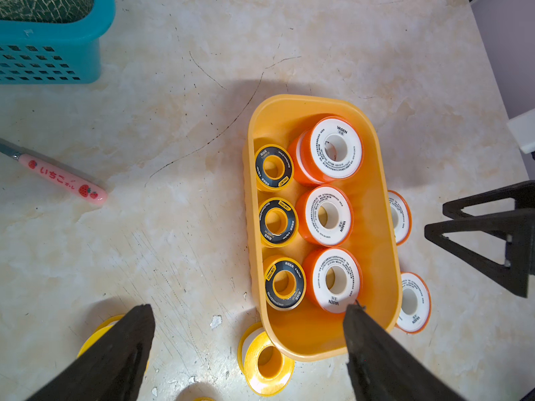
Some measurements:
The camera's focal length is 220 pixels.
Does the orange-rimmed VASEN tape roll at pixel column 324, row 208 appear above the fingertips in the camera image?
yes
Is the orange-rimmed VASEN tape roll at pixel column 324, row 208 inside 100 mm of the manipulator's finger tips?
no
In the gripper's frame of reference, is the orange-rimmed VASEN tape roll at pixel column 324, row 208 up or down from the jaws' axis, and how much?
down 57 mm
